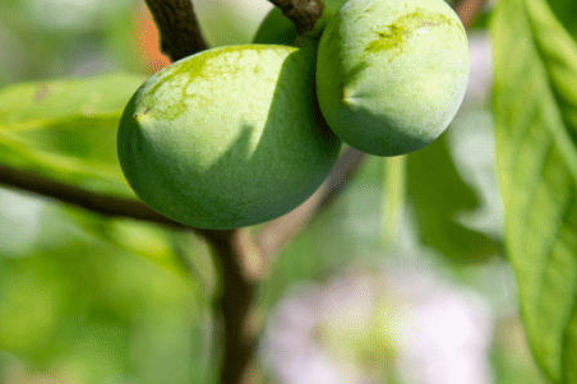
Question: Not the length, the width: how wide is the green fruit @ <227, 137>?
Answer: 51 millimetres.

